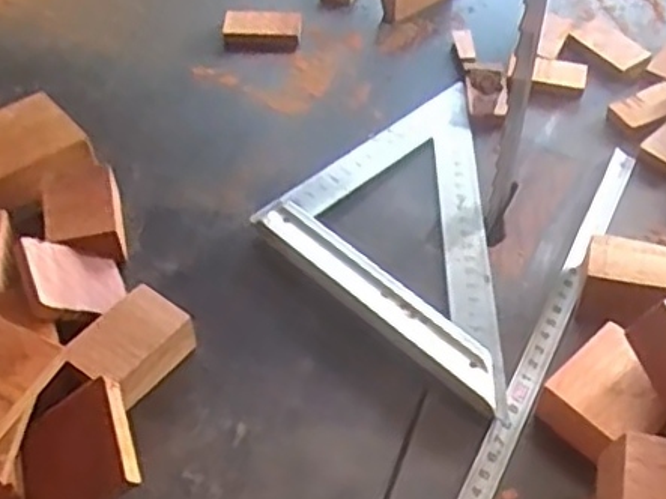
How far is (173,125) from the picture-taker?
0.57 meters

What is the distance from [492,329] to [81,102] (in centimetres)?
31.3

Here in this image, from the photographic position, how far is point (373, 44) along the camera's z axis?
2.078ft

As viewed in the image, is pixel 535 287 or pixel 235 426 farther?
pixel 535 287

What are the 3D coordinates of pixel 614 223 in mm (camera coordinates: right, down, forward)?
(172, -16, 511)

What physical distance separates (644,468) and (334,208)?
243 millimetres

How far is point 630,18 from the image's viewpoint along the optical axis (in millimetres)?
650

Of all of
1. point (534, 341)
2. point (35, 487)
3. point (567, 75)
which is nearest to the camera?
point (35, 487)

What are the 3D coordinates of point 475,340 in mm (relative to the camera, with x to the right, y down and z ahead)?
(76, 48, 449)

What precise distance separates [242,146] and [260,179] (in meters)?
0.03

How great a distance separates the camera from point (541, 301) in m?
0.47

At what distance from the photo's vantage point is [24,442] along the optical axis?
0.40 meters

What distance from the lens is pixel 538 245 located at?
1.646ft

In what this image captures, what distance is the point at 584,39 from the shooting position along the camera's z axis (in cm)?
61.7

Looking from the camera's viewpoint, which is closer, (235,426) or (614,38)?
(235,426)

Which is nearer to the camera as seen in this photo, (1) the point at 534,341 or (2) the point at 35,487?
(2) the point at 35,487

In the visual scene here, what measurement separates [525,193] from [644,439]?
0.693 feet

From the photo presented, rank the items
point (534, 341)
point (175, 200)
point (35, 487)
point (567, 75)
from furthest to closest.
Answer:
point (567, 75) > point (175, 200) > point (534, 341) > point (35, 487)

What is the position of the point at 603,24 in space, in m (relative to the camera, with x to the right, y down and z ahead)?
(0.203, -0.169, 0.628)

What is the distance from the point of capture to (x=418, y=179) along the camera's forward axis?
1.756 feet

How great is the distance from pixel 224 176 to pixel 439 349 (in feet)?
0.62

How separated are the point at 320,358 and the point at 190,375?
68 millimetres

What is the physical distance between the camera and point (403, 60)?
2.028 feet
